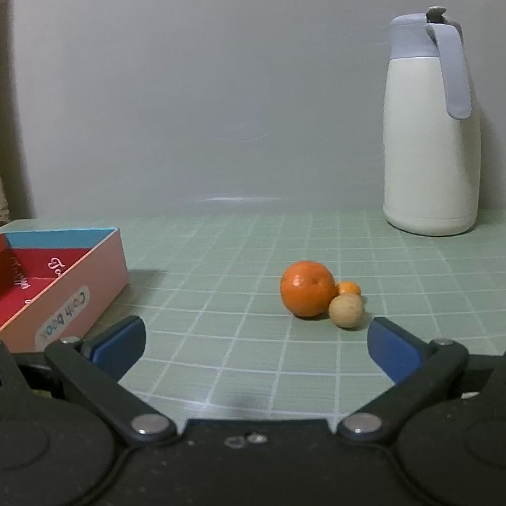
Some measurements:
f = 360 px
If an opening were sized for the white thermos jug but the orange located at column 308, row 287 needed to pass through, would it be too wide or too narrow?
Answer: too wide
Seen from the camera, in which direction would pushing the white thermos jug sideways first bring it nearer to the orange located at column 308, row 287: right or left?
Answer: left
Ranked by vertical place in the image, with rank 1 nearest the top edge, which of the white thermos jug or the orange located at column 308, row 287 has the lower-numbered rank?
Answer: the white thermos jug
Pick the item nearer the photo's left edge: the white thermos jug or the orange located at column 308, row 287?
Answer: the orange
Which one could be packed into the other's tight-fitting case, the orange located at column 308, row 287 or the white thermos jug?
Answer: the orange
